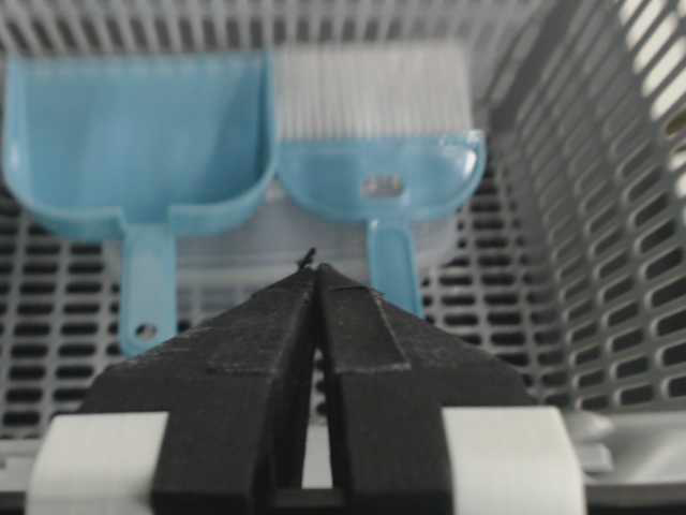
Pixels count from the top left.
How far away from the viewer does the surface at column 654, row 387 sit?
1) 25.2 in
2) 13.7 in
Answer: 2)
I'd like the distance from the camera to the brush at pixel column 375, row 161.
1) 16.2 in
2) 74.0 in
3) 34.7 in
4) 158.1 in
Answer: 1)
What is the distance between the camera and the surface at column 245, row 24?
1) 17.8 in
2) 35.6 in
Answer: 1)
